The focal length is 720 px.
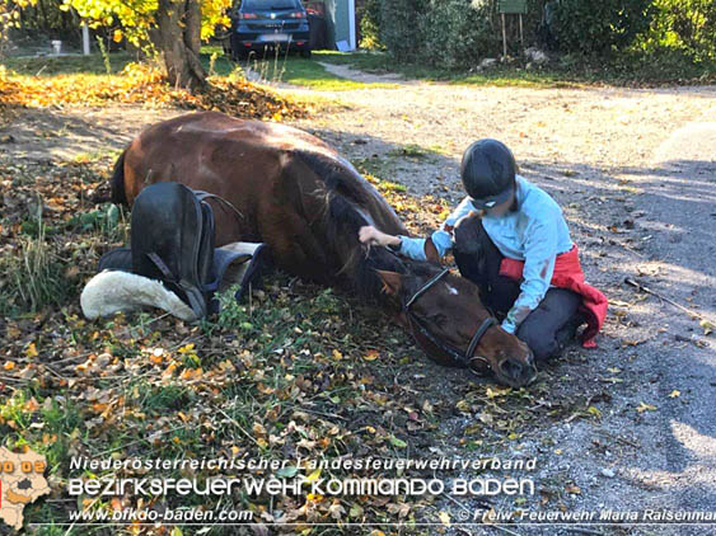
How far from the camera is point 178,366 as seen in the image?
11.6 ft

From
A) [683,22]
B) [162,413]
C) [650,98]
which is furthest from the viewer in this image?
[683,22]

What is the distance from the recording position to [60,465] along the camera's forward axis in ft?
9.18

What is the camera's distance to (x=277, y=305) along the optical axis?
435 centimetres

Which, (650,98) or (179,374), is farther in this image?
(650,98)

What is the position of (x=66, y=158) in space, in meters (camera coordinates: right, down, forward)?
(-2.84, -1.07, 6.92)

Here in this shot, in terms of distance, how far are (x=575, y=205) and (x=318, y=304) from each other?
10.3 feet

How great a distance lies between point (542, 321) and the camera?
12.4 ft

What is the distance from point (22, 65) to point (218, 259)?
1237 cm

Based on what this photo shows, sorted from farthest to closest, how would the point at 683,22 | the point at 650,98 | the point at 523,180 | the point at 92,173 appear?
the point at 683,22
the point at 650,98
the point at 92,173
the point at 523,180

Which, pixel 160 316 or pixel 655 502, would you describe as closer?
pixel 655 502

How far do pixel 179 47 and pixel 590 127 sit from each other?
5689mm

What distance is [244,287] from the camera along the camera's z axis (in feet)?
14.0

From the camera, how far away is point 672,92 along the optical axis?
486 inches

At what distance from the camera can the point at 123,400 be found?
3188mm

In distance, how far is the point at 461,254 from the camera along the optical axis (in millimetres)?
3986

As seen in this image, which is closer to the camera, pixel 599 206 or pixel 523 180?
pixel 523 180

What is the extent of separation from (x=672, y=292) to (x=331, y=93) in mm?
8860

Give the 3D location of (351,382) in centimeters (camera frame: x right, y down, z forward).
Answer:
(-3, 57, 357)

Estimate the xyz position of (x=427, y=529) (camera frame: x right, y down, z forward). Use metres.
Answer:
(0.26, 0.99, 2.70)

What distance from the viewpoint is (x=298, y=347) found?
3856 millimetres

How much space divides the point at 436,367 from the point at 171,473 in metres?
1.54

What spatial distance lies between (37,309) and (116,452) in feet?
5.46
